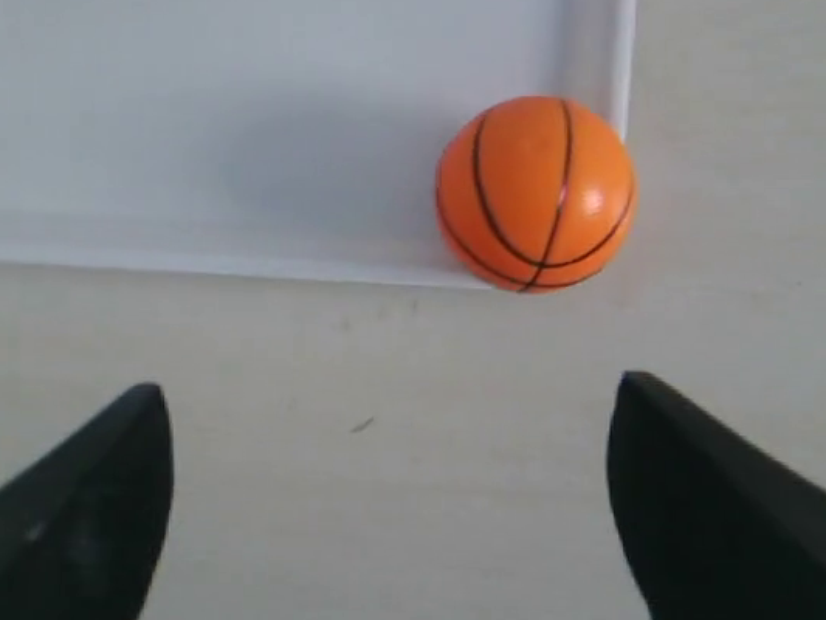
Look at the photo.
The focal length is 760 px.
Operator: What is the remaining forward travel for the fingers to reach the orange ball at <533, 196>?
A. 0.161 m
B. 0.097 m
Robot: B
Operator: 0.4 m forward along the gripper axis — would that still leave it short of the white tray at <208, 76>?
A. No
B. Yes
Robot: A
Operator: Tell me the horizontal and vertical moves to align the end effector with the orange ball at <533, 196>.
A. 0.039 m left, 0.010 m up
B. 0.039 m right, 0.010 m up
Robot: B
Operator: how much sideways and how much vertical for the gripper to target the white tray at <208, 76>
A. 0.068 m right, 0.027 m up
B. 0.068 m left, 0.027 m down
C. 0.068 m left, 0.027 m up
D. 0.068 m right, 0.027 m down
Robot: C
